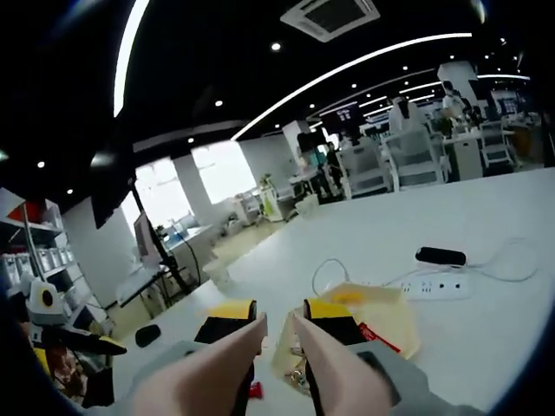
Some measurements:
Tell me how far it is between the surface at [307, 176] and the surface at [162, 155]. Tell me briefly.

Approximately 3.73 metres.

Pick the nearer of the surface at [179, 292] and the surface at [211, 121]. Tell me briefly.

The surface at [179, 292] is in front.

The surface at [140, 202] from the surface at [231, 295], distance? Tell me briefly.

Roughly 0.61 metres.

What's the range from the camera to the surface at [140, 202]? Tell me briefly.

0.67 metres, roughly.

